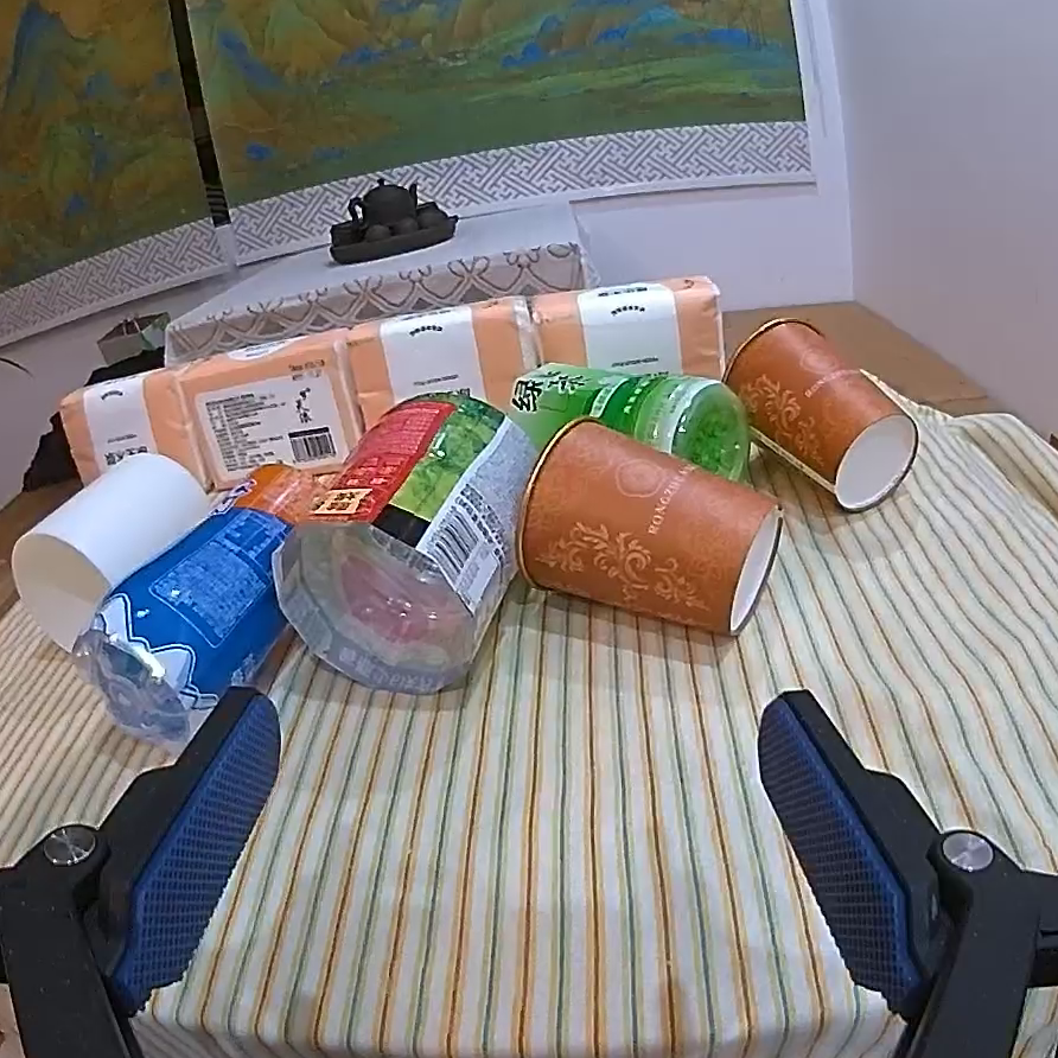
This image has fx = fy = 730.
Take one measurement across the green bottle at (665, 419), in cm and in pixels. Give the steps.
True size: about 12.6 cm
Edge pixels: (513, 394), (749, 433)
Apparent size = sqrt((749 - 513)^2 + (433 - 394)^2) = 239 px
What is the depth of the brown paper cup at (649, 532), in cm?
27.1
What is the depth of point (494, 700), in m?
0.259
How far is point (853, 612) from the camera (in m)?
0.264
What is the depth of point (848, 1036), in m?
0.133
